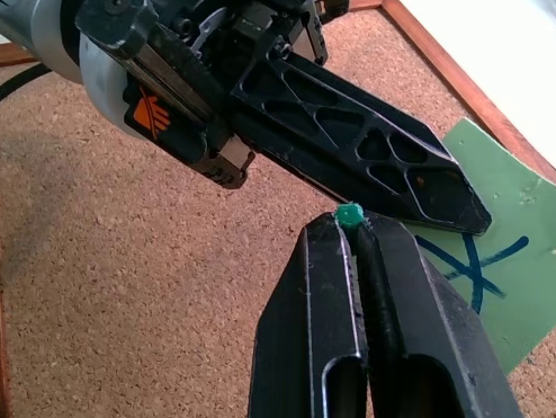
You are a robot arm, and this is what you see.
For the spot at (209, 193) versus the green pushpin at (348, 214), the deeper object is the spot at (209, 193).
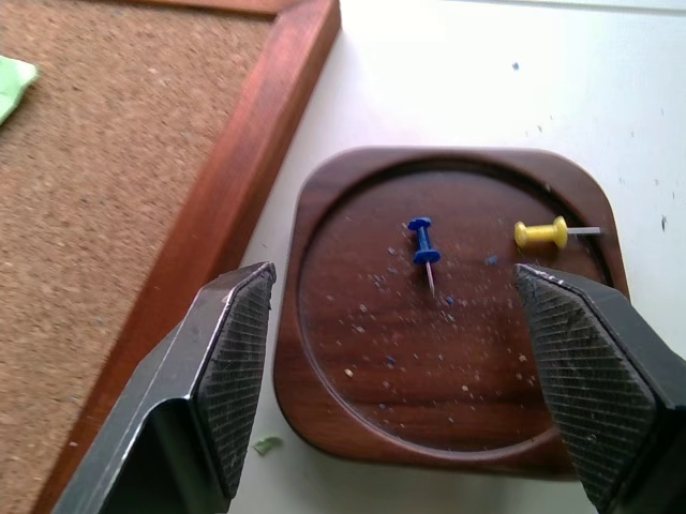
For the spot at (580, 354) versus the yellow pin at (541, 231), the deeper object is the yellow pin at (541, 231).
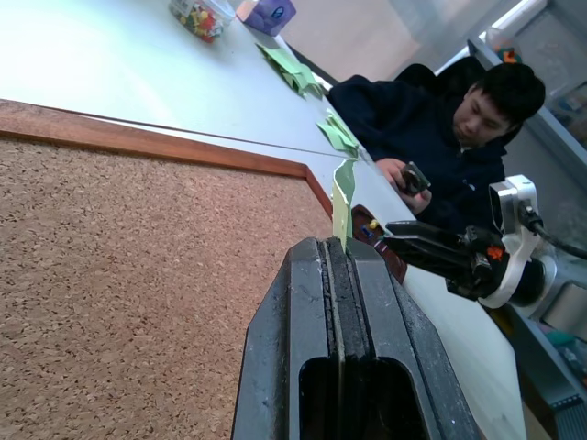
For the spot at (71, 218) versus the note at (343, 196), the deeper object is the spot at (71, 218).
